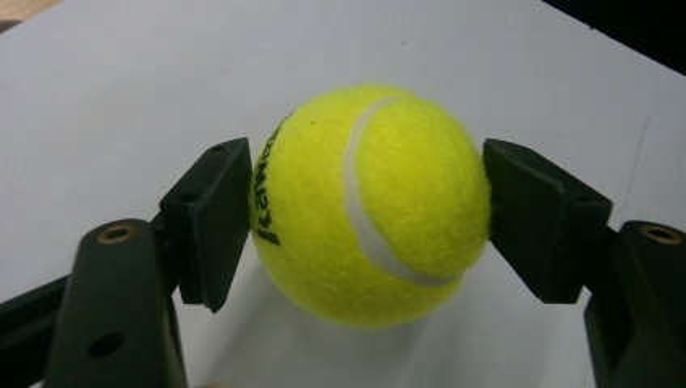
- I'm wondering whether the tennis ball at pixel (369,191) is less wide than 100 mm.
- Yes
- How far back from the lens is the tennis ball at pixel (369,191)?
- Around 81 mm
